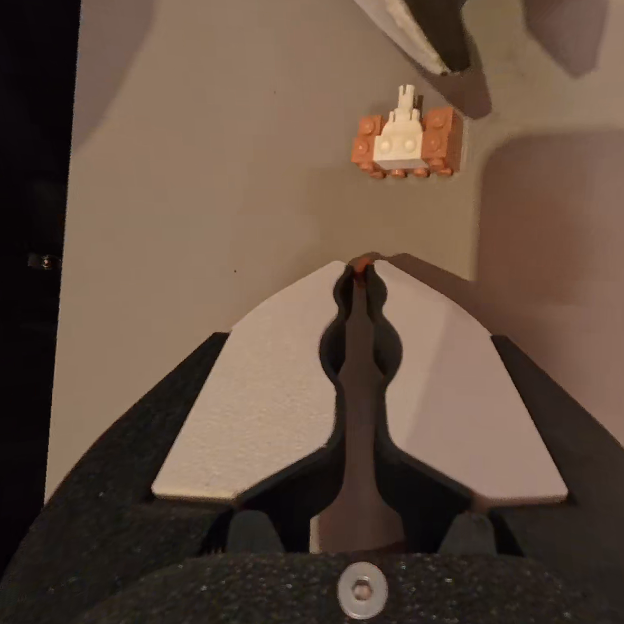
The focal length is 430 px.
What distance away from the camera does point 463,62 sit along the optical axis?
0.085 metres

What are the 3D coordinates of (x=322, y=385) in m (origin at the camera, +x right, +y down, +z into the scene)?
(0.003, 0.014, 0.083)

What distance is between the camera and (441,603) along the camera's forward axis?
4.8 cm

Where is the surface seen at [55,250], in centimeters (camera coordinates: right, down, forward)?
(-13.8, -3.5, 25.1)

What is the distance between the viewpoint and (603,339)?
113 millimetres

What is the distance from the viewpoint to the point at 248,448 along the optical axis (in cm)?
7.3

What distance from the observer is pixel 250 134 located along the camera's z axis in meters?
0.181

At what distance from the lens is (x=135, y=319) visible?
8.66 inches

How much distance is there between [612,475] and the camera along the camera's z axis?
6.3 cm

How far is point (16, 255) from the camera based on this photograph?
233 millimetres

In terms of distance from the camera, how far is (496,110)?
0.418 ft

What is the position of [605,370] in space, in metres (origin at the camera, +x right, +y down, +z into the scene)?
(0.084, 0.017, 0.113)
